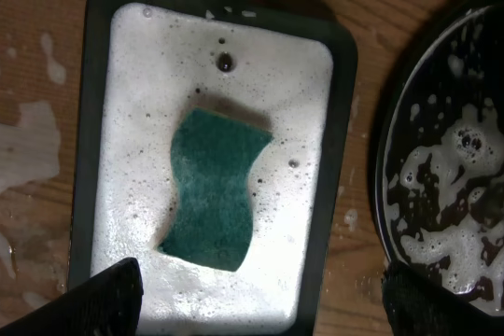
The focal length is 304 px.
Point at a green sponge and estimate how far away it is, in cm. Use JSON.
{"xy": [216, 187], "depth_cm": 22.8}
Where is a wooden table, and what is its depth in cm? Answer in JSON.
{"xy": [8, 159], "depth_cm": 22.3}
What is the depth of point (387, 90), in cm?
27.9
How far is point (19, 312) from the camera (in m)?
0.237
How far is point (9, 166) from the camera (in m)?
0.224
